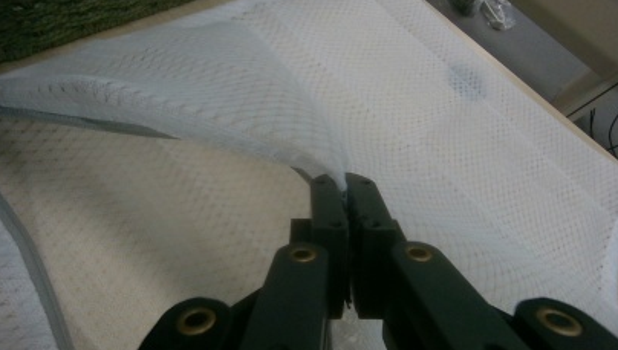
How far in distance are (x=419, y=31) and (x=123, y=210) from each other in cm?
34.7

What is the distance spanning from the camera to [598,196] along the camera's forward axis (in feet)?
1.10

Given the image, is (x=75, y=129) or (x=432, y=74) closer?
(x=75, y=129)

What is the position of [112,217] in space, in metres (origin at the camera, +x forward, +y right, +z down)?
(0.179, -0.107, 0.023)

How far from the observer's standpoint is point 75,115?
0.595ft

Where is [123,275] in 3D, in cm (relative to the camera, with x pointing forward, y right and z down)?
(16.7, -9.5, 5.1)

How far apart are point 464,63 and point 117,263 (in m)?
0.38

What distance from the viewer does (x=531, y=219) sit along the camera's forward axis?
11.48 inches

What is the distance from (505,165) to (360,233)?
289 mm

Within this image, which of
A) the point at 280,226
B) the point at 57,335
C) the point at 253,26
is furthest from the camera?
the point at 253,26

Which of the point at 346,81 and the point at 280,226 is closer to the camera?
the point at 280,226

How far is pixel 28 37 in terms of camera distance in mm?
205

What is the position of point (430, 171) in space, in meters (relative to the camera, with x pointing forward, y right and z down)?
(0.279, 0.102, -0.002)

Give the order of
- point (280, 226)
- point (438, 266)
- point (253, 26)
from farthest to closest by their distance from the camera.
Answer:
point (253, 26) > point (280, 226) > point (438, 266)

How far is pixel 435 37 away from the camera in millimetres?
377

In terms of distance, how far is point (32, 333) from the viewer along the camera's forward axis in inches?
5.61

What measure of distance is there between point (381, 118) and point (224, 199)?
158mm

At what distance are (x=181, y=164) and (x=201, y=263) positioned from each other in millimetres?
63

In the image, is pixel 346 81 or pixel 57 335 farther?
pixel 346 81

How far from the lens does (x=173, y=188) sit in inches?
7.75

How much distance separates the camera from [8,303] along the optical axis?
0.476 ft

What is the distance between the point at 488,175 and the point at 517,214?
0.04 metres

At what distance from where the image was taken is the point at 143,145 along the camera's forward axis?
0.664 feet
